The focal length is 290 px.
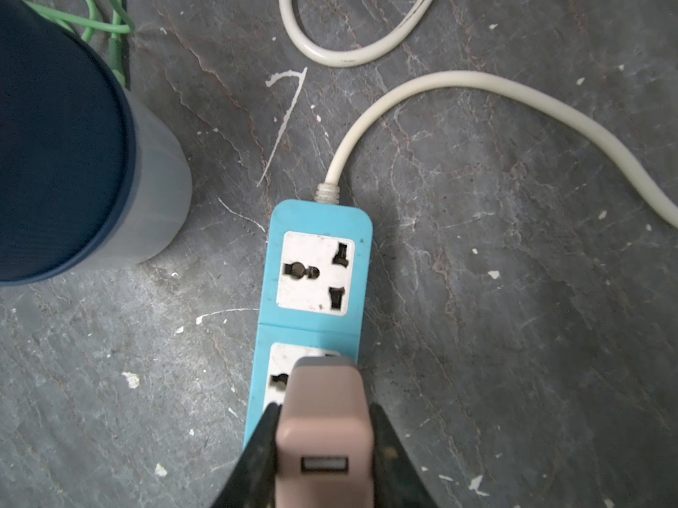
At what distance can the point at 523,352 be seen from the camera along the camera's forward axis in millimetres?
165

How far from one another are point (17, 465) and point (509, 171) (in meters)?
0.33

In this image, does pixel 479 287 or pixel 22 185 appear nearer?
pixel 22 185

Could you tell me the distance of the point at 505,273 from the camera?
165 millimetres

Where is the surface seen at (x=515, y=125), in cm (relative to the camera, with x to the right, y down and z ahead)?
(10.0, -6.8, 16.5)

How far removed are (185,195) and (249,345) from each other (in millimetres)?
84

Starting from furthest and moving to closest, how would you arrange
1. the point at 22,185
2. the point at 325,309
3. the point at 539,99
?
the point at 539,99 > the point at 325,309 > the point at 22,185

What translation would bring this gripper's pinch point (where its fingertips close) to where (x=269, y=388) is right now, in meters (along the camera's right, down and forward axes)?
(-0.030, 0.007, 0.036)

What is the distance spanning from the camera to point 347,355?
0.13m

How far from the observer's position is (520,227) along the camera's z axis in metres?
0.17

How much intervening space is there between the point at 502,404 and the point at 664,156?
15.9 centimetres

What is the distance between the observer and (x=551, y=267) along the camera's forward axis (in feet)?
0.54

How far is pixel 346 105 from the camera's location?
16.3 cm

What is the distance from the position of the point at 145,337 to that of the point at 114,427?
0.05 meters

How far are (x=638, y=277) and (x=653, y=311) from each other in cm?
2.0

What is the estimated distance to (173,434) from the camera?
159 millimetres

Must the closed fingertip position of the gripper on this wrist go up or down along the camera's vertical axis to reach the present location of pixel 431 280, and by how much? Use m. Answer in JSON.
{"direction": "up", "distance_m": 0.037}

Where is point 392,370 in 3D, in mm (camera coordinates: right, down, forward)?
(30, 62, 163)

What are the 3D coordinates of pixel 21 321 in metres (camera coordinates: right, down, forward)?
(-0.185, 0.037, 0.158)

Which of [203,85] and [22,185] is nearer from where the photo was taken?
[22,185]

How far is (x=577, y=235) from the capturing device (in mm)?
166

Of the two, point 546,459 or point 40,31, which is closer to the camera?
point 40,31

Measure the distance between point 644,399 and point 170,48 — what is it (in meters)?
0.33

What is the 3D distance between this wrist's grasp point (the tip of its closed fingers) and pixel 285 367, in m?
0.04

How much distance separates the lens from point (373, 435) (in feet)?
0.24

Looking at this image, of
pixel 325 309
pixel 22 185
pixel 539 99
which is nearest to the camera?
pixel 22 185

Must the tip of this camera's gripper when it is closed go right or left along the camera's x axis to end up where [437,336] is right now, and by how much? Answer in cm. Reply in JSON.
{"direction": "right", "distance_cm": 5.9}
